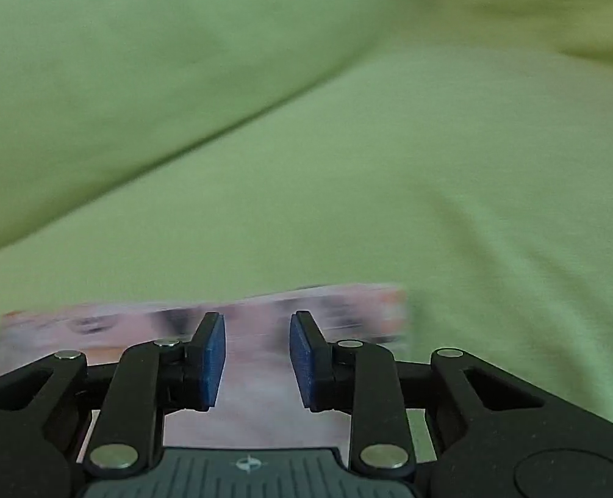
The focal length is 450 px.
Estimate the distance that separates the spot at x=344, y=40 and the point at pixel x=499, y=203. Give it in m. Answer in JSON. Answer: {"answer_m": 0.318}
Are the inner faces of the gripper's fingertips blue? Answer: Yes, they're blue.
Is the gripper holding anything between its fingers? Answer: No, nothing appears to be held.
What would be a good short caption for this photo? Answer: A robotic gripper reaches over a pale patterned item on green fabric.
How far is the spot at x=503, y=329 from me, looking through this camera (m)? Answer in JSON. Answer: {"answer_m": 0.179}
